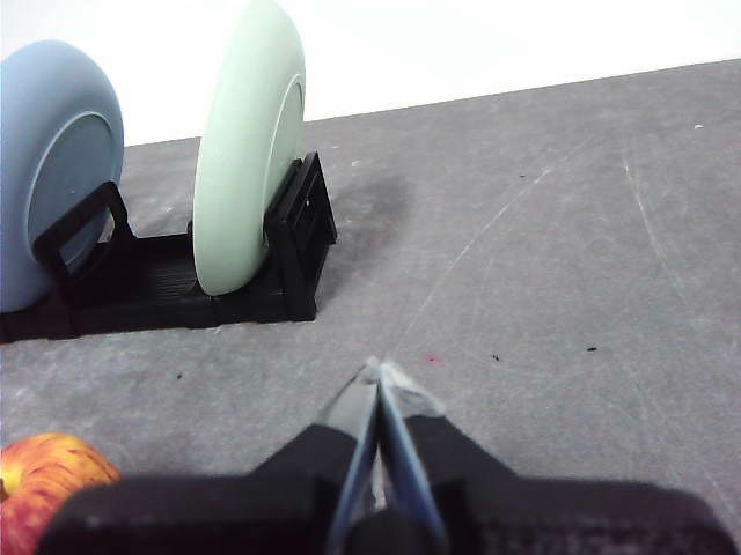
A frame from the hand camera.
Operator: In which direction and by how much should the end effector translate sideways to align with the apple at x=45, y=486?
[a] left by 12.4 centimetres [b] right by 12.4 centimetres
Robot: a
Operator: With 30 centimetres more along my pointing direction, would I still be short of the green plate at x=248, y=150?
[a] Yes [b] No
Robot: b
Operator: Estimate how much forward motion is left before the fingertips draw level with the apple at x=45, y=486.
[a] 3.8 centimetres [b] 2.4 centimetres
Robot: a
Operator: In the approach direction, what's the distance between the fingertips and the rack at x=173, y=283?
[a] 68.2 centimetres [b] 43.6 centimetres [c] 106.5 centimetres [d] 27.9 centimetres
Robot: d
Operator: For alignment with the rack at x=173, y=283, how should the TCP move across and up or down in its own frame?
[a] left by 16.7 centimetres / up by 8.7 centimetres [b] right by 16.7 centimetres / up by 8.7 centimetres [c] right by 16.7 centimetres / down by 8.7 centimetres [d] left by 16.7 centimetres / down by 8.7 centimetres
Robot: d
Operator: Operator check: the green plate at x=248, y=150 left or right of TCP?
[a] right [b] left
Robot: b
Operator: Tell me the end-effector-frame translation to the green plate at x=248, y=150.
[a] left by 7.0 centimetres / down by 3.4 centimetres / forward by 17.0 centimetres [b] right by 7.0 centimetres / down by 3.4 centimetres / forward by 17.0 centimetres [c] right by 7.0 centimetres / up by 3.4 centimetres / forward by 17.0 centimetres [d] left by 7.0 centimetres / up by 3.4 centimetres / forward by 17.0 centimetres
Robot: d
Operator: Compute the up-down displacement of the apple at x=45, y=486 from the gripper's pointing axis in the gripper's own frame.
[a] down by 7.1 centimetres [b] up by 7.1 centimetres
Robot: a
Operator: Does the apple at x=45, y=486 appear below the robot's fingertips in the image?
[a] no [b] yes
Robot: b
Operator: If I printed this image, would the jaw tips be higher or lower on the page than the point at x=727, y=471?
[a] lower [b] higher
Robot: b
